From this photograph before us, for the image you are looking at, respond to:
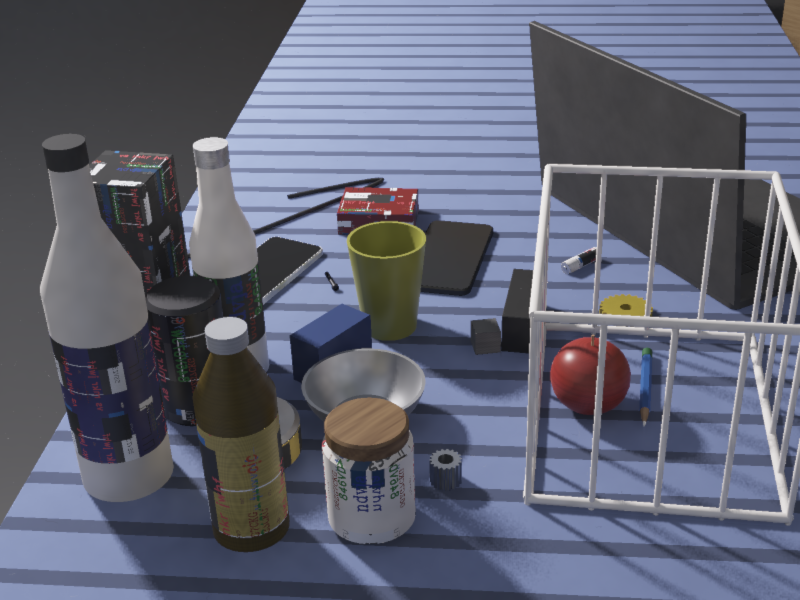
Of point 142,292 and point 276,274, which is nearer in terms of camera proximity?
point 142,292

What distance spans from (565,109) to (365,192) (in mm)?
255

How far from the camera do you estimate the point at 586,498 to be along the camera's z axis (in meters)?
0.904

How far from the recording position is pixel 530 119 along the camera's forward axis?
1.619 meters

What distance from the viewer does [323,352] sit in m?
1.037

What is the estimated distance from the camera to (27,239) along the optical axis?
269.2cm

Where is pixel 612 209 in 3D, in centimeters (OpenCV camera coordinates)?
(24.0, -10.2, 128.6)

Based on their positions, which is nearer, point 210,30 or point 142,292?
point 142,292

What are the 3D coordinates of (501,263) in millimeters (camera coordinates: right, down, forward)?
(112, -40, 1258)

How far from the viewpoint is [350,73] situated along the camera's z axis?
1.809 meters

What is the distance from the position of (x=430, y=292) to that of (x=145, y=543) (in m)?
0.440

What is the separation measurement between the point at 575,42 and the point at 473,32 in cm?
77.0

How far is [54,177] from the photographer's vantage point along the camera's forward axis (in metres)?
0.811

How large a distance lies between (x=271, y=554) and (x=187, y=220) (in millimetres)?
601

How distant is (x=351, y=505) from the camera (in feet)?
2.803

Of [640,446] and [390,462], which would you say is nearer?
[390,462]

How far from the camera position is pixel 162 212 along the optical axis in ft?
3.417
